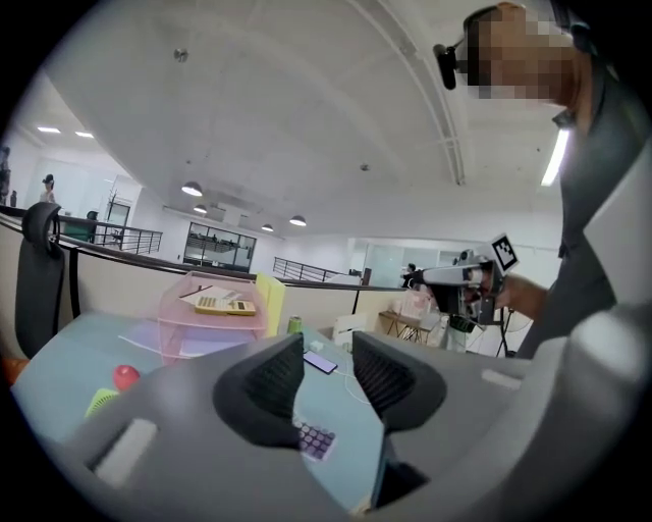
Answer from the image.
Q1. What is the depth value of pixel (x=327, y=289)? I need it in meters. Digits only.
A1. 1.10

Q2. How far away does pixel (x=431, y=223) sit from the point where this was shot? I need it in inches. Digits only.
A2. 118

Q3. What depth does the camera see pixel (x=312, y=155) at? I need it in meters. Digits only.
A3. 3.05

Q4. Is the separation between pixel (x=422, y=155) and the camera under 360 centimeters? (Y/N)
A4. Y

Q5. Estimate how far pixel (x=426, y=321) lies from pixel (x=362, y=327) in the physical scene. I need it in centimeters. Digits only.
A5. 97

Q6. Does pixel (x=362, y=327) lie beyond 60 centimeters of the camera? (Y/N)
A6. Y

